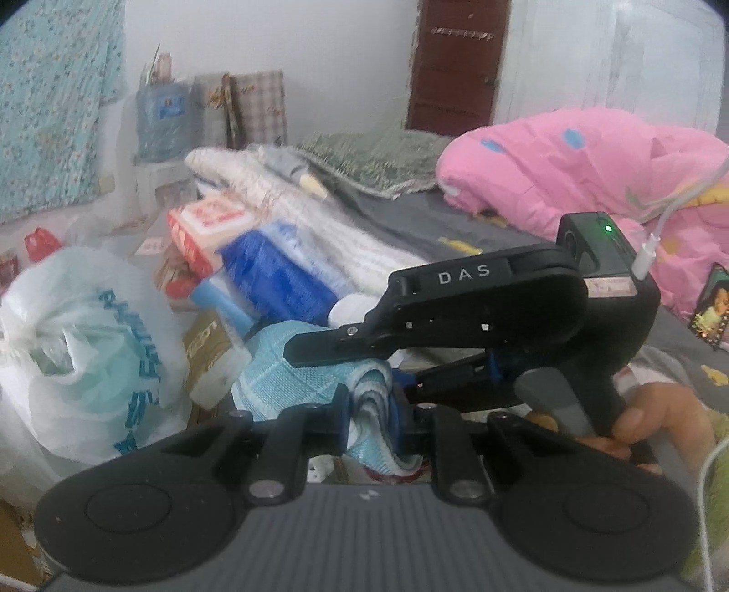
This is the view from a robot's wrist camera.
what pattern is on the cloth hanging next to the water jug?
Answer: It has a checked pattern.
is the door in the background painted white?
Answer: No, it's dark reddish brown.
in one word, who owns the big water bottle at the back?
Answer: Unknown
Looking at this photo, what's the depth of the white plastic bag located at (x=87, y=346)?
Answer: Around 161 millimetres.
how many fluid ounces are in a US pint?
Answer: There are 16 US fluid ounces in a US pint.
